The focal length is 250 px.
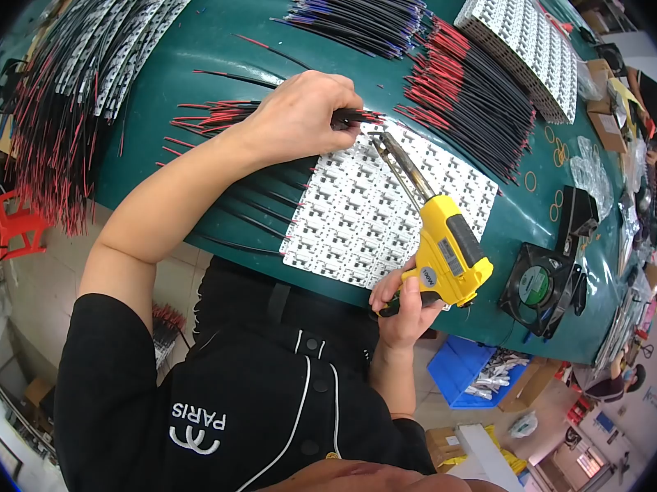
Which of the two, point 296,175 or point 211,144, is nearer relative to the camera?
point 211,144

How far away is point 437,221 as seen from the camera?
0.190 meters

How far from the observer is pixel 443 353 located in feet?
4.399

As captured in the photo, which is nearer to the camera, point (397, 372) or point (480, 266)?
point (480, 266)

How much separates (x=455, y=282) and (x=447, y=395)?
1378 millimetres

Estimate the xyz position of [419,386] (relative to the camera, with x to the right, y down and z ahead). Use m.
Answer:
(0.621, 0.947, 1.431)

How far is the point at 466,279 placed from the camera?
175 mm

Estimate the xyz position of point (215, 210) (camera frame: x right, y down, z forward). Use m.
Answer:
(-0.130, -0.041, 0.269)

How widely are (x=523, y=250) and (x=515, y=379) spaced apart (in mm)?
1537

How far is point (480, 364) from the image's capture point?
103.4 cm

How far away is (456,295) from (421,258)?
0.155 ft

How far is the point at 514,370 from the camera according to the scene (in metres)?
1.193

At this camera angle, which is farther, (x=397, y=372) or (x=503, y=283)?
(x=503, y=283)

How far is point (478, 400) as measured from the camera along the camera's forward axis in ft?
4.016

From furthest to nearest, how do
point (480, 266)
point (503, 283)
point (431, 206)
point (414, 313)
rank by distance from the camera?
point (503, 283) → point (414, 313) → point (431, 206) → point (480, 266)

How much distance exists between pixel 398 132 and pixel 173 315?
1340 millimetres

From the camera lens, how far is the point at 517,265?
0.335 metres

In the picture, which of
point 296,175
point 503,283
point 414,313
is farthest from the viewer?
point 503,283

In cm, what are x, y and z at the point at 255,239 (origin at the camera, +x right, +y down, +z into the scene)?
(-8.3, -0.8, 28.0)

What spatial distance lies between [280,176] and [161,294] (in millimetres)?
1271

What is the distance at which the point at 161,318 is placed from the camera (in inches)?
41.36

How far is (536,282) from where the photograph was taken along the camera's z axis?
0.914ft

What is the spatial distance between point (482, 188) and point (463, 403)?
1478mm
